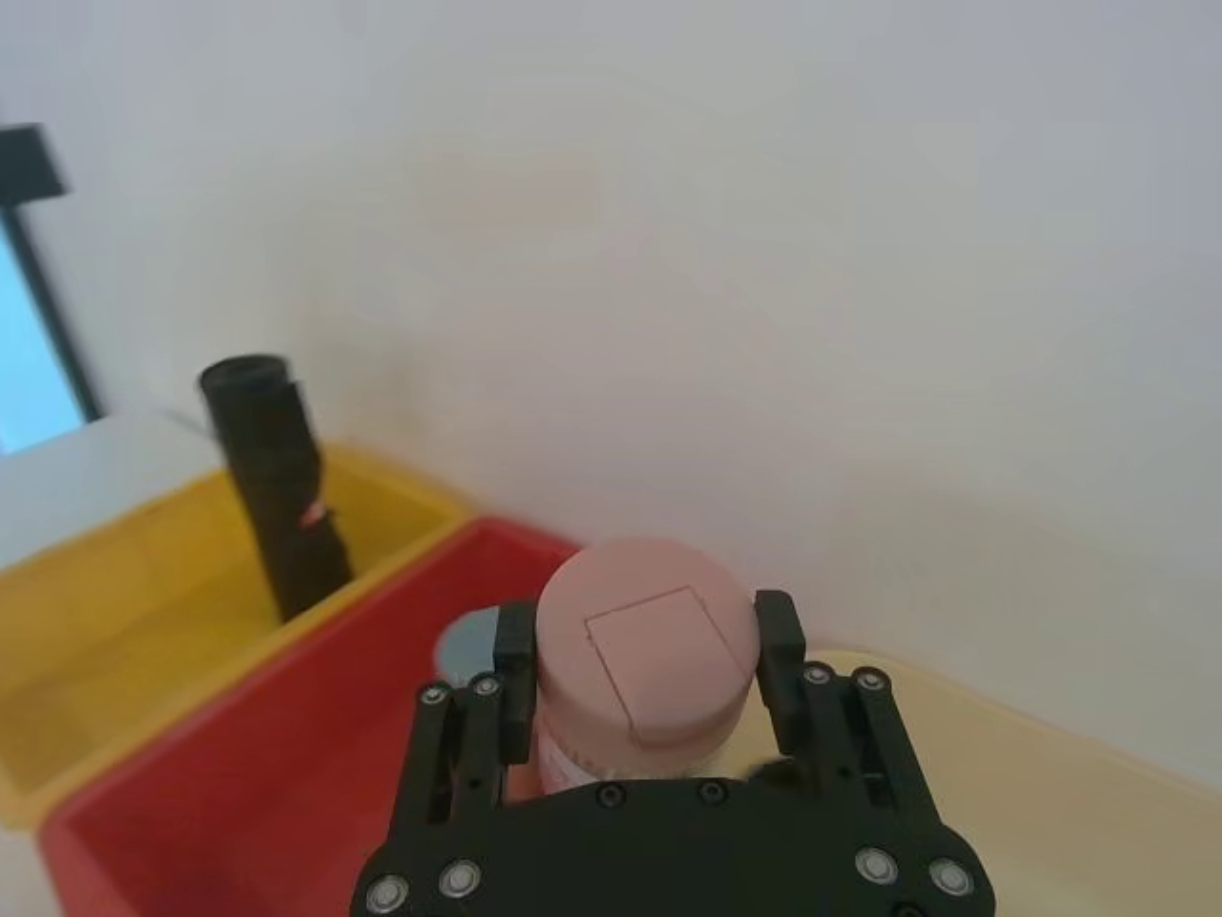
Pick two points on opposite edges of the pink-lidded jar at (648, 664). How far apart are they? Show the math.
Physical size ~ 4.4 cm
Endpoints: (539, 664), (755, 664)
Apparent size = 755 - 539 = 216 px
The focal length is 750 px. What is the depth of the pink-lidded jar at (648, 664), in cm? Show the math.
Depth = focal length * physical size / apparent size = 750 * 4.4 / 216 = 15.3 cm
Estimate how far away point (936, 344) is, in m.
0.23
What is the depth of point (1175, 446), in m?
0.20
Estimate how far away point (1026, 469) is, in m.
0.23
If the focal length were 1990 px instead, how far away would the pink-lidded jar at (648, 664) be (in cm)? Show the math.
Depth = focal length * physical size / apparent size = 1990 * 4.4 / 216 = 40.5 cm
